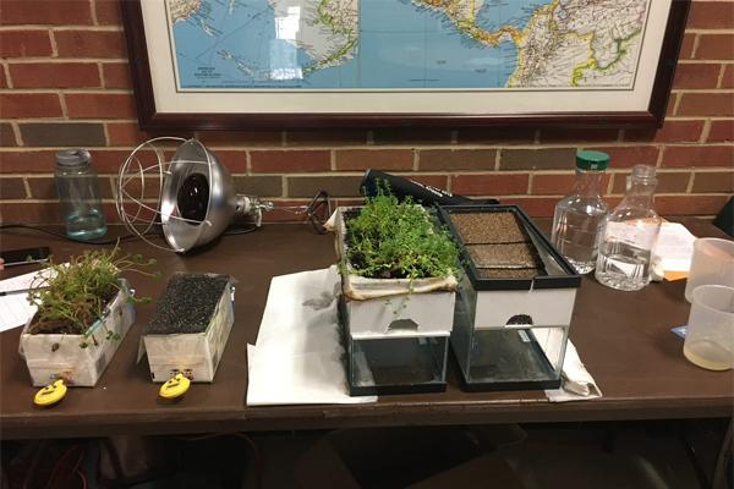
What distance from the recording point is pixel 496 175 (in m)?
1.60

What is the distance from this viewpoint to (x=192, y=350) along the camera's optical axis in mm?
943

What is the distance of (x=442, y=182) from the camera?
63.1 inches

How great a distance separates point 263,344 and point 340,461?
0.99 feet

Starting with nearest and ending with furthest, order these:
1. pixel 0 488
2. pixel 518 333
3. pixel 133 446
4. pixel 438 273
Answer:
pixel 438 273
pixel 518 333
pixel 0 488
pixel 133 446

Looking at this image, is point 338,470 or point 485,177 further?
point 485,177

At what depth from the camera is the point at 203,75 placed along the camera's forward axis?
145 cm

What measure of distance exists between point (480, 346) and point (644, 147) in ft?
2.88

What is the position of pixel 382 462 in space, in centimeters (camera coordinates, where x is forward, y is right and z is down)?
(134, 3, 48)

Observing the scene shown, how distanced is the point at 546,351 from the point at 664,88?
33.4 inches

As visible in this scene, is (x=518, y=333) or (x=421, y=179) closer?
(x=518, y=333)

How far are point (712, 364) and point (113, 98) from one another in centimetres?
139

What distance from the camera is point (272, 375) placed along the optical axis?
99 centimetres

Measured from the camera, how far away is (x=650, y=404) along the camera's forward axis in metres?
0.96

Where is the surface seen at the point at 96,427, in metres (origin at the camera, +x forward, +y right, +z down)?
(0.92, -0.41, 0.28)

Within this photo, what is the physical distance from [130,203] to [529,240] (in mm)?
1046

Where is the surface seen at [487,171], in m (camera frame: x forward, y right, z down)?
(1.60, 0.32, -0.19)

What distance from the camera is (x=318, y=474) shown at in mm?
1155

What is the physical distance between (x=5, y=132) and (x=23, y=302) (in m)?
0.54

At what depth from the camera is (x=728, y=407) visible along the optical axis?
0.97 meters

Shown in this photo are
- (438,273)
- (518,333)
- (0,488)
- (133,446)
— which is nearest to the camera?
(438,273)

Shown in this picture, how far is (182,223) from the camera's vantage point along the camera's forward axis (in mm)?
1396
